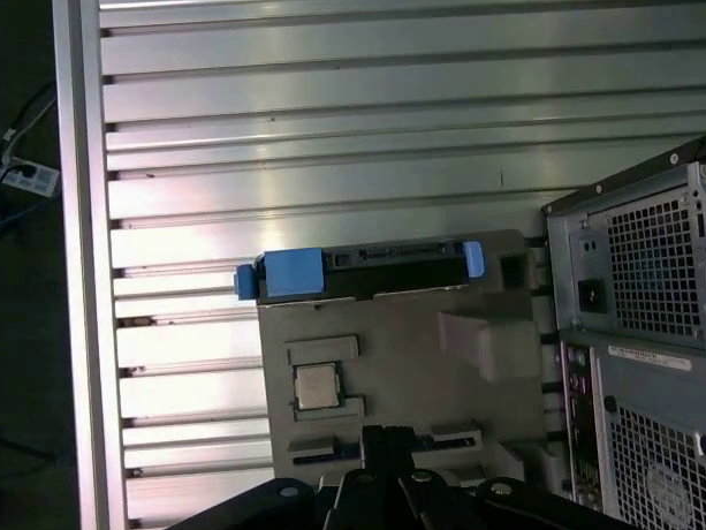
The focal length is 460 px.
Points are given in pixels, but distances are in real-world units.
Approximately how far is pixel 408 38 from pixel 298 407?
31.4 cm

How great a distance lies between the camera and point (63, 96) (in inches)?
14.67

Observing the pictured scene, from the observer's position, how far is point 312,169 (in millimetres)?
377

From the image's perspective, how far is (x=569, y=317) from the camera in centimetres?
35.8

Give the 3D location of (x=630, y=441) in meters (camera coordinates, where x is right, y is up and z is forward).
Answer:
(0.172, -0.110, 0.278)

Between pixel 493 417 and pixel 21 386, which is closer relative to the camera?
pixel 493 417

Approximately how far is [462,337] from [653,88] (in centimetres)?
28.7

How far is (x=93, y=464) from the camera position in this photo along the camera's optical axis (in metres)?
0.357

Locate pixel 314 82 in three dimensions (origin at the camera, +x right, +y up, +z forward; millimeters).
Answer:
(-32, 152, 381)

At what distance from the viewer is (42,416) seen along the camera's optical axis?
3.797ft

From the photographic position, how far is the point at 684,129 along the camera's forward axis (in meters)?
0.385

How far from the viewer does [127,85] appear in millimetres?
378

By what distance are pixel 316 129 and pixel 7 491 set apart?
133.4 cm

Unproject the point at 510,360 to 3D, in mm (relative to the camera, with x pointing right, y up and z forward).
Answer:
(78, -47, 224)

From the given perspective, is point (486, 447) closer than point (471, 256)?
No

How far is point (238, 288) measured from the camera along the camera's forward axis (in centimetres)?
20.3

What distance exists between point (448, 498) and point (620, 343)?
22.8cm

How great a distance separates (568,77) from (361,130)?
0.182 metres

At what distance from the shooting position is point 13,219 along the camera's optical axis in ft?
3.841

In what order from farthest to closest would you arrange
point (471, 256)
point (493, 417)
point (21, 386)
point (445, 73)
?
point (21, 386) → point (445, 73) → point (493, 417) → point (471, 256)

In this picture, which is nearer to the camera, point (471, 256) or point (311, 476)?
point (471, 256)

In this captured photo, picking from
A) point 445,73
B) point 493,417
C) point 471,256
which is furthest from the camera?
point 445,73

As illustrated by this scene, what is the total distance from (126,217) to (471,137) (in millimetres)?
292
